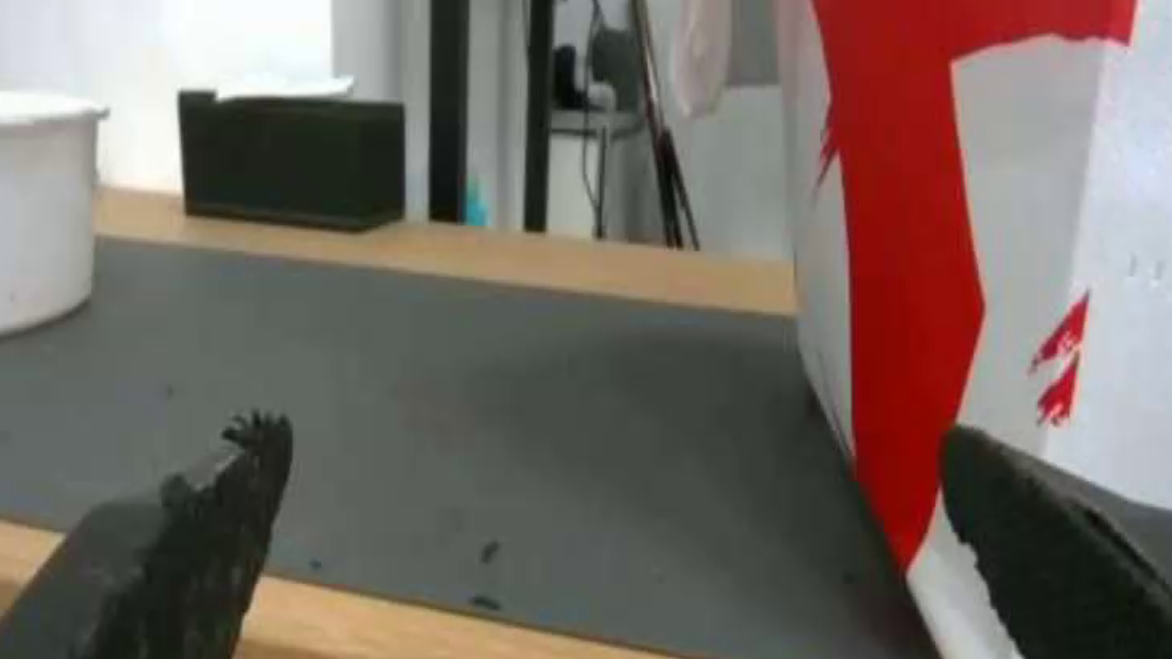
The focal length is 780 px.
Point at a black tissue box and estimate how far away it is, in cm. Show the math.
Position in the image: (277, 160)
Endpoints: (180, 154), (404, 168)
Size in pixels = √((404 - 180)² + (168 - 154)²) = 224 px
True size ≈ 22.8 cm
Depth = focal length · true size / size in pixels = 780 · 22.8 / 224 = 79.4 cm
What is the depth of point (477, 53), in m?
1.31
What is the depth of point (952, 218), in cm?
20.5
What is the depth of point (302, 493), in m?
0.32
